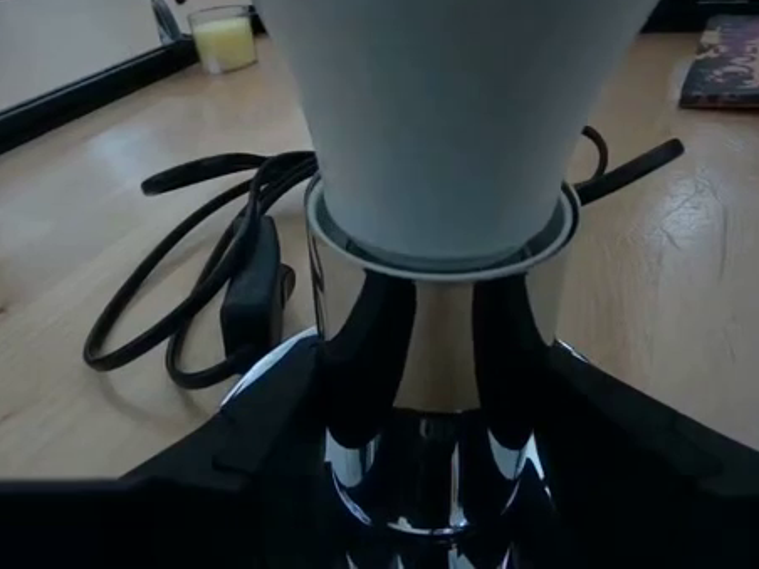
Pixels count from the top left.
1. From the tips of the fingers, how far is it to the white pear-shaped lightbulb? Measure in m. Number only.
0.069
